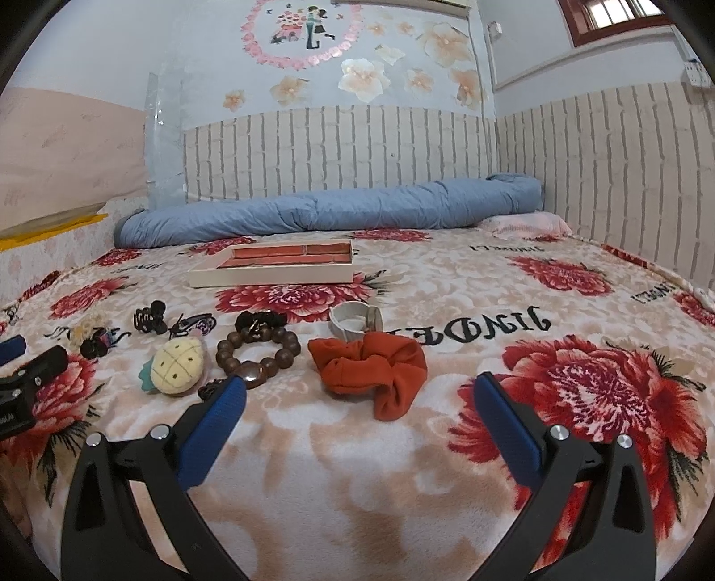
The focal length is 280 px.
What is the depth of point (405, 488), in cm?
12.7
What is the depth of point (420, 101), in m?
1.23
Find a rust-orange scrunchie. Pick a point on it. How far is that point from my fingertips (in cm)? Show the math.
Where the fingertips would meet: at (360, 369), depth ≈ 12.9 cm
Rust-orange scrunchie: at (373, 369), depth ≈ 19.0 cm
Forward = object depth - fingertip depth = 19.0 - 12.9 = 6.1 cm
Right of the fingertips ≈ 1.0 cm
Down from the fingertips ≈ 1.7 cm
Straight-line distance = sqrt(forward^2 + right^2 + down^2) = sqrt(6.1^2 + 1.0^2 + 1.7^2) = 6.4 cm
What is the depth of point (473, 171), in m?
1.40
